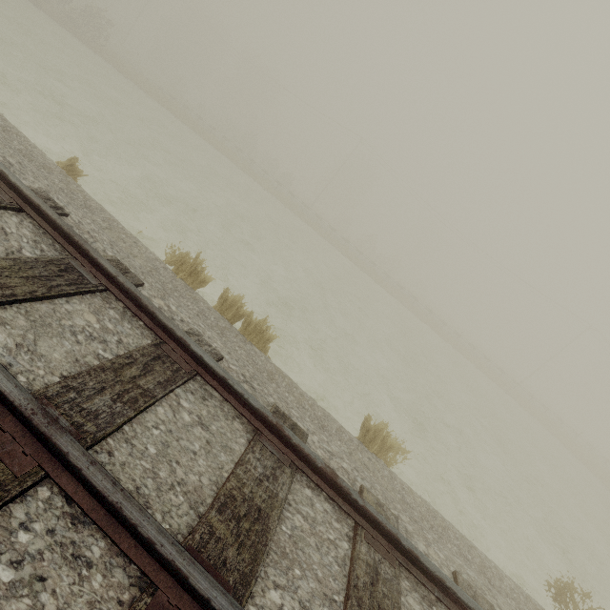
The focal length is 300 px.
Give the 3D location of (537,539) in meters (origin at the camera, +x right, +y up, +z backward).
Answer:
(6.87, -6.96, -9.03)

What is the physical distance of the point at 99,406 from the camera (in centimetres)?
233

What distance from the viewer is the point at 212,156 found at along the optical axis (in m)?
26.2

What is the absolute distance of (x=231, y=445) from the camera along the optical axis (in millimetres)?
2914

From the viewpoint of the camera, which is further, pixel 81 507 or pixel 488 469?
pixel 488 469

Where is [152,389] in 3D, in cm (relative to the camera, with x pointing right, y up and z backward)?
(-138, -76, -276)

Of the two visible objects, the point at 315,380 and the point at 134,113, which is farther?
the point at 134,113

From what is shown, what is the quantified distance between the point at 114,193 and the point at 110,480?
911cm

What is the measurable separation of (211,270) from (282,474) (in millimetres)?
6992

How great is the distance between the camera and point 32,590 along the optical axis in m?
1.49

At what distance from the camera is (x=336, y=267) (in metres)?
23.9

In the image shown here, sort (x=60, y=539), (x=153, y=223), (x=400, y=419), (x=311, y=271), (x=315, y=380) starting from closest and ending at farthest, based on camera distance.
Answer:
(x=60, y=539)
(x=315, y=380)
(x=153, y=223)
(x=400, y=419)
(x=311, y=271)

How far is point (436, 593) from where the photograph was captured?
9.96ft

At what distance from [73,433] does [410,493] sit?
174 inches

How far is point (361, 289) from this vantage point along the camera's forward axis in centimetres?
2341

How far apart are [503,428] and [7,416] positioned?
21.3 m

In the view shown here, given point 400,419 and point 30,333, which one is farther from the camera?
point 400,419

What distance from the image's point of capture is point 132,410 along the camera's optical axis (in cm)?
248

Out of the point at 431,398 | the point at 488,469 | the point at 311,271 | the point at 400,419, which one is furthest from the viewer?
the point at 311,271

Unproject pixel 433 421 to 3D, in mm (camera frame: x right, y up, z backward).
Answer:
(4719, -4298, -11227)

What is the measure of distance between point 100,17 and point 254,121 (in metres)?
34.5
